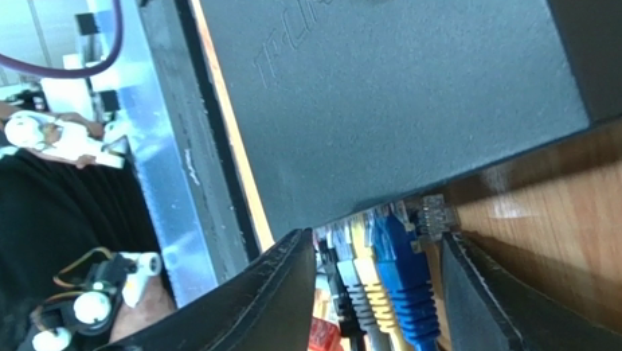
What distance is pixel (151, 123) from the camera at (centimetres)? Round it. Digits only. 60
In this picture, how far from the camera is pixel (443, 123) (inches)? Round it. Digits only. 4
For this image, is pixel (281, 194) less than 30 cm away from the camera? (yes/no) yes
